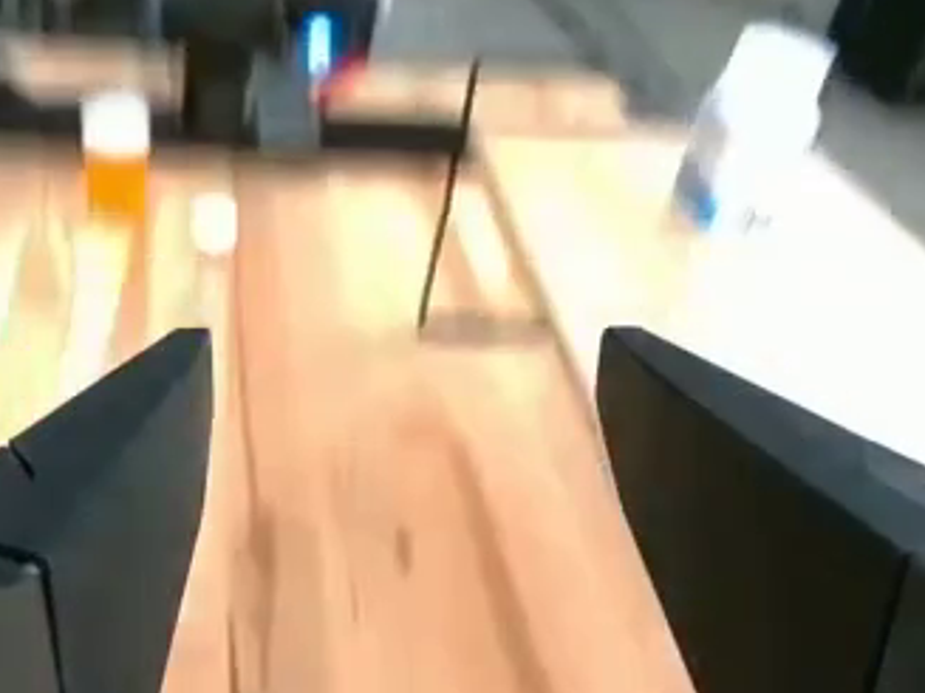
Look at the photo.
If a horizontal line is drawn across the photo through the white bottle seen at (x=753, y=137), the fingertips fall below it.
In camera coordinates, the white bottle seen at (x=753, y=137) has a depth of 15.1 inches.
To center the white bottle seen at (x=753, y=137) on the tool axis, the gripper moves 6.3 inches to the right and 1.8 inches down.
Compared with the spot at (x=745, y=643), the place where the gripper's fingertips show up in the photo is higher.
